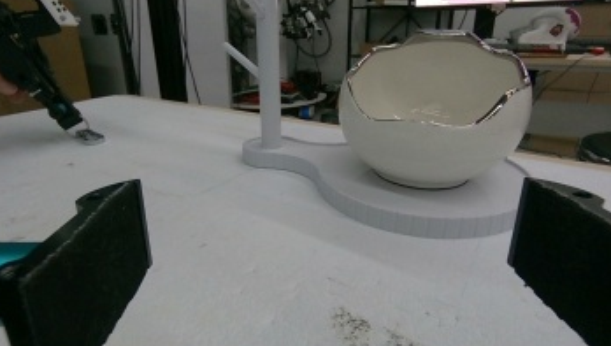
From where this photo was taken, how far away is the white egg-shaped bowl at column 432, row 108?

~32 cm

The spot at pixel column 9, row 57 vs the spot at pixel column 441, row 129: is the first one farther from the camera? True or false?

True

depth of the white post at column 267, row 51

~34 cm

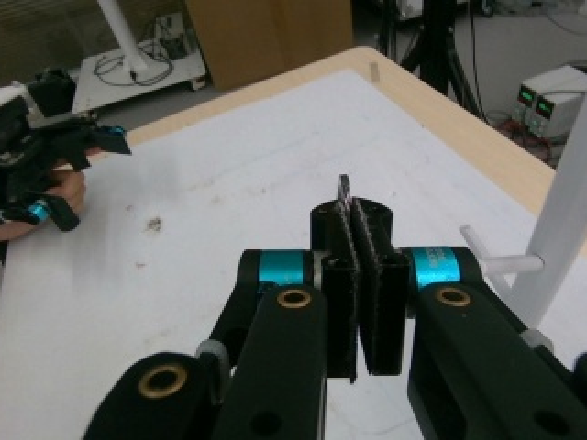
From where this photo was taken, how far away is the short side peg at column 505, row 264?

~16 cm

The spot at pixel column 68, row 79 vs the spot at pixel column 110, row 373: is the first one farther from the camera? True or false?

True

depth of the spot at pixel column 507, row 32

~197 cm

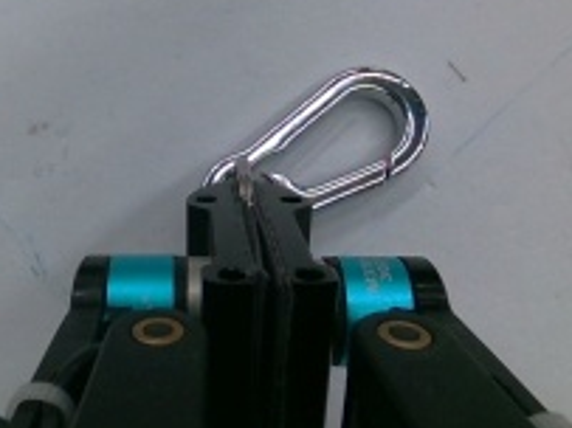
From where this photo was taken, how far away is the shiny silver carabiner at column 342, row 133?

~13 cm

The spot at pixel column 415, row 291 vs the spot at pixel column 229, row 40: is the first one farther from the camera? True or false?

False

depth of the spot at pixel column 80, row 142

~12 cm

